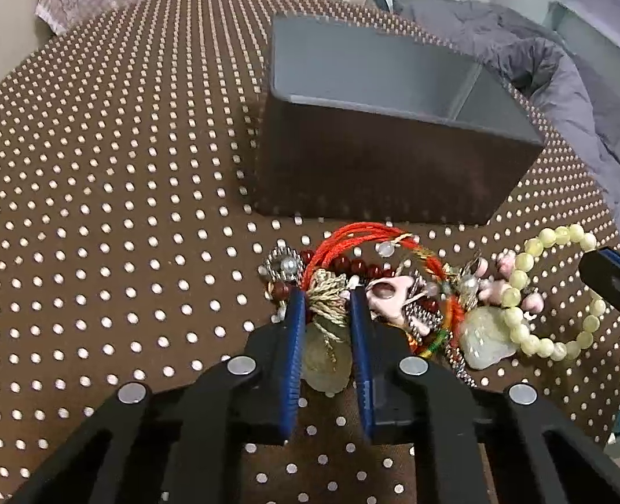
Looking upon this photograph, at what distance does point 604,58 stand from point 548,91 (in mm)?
1084

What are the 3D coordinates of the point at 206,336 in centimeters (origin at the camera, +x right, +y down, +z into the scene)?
(-4.0, 3.4, 13.3)

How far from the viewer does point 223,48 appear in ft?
0.835

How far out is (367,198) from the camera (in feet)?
0.544

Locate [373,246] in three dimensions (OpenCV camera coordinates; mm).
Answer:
(31, -3, 172)

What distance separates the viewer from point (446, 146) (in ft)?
0.462

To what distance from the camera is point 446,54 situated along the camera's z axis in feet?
0.618

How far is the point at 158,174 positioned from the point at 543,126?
1.225ft

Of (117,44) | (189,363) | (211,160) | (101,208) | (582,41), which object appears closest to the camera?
(189,363)

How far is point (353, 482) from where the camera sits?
4.39 inches

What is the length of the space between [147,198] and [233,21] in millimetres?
233

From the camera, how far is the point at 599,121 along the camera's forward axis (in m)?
0.876

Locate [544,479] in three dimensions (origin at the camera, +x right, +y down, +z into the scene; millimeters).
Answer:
(37, 39, 40)

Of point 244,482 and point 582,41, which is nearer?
point 244,482

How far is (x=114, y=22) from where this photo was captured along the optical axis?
256mm

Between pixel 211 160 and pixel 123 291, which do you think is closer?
pixel 123 291

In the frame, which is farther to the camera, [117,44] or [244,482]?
[117,44]

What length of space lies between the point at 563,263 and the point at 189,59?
1.018ft

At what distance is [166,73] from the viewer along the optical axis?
222 mm

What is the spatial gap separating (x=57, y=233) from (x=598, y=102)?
1.488 meters

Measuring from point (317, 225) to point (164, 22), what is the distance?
0.263 m

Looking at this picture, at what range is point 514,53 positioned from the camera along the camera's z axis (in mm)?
901

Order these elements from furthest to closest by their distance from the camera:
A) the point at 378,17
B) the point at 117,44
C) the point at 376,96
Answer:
1. the point at 378,17
2. the point at 117,44
3. the point at 376,96
